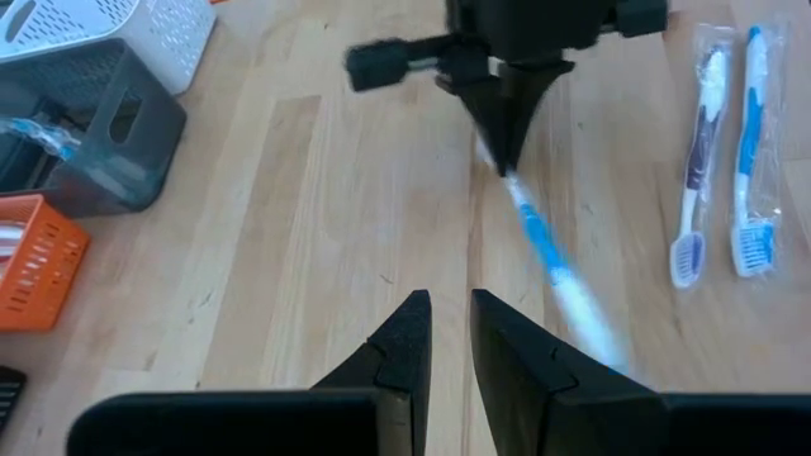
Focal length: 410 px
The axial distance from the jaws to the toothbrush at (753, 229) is 12 cm.
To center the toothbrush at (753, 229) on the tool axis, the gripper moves 18 cm right and 2 cm down.
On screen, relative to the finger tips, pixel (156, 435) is lower.
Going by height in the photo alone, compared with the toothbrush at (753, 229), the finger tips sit lower.
